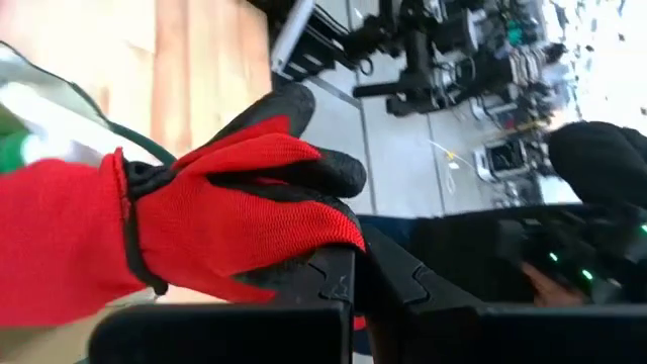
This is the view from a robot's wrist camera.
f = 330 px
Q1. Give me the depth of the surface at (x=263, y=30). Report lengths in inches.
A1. roughly 22.2 inches

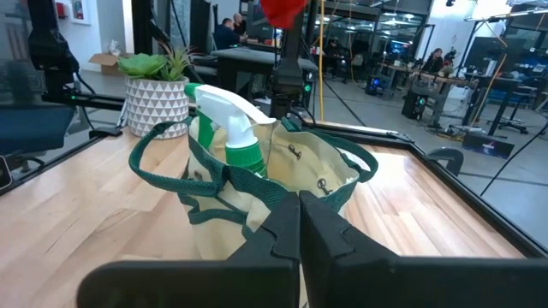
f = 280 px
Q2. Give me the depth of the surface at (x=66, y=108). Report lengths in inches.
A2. roughly 62.8 inches

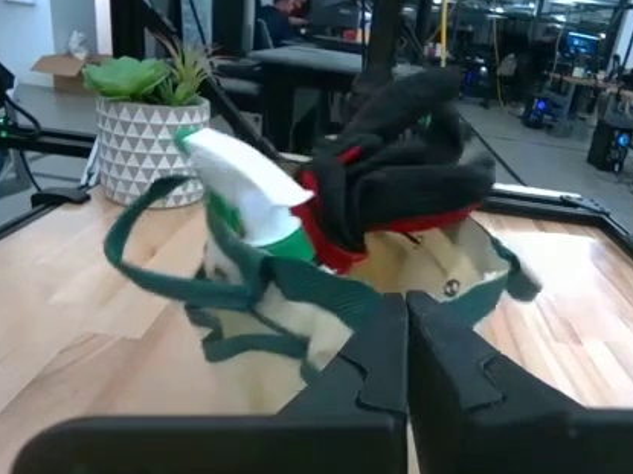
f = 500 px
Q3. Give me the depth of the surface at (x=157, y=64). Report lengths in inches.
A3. roughly 23.5 inches

